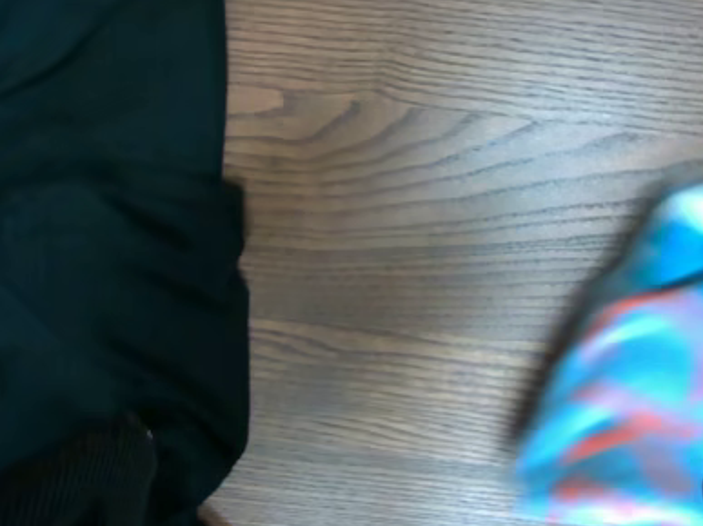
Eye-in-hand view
the black garment at (48, 294) forward distance from tips along the tool axis = 183 millimeters.
lateral correction for the black garment at (48, 294) = 195 millimeters left.
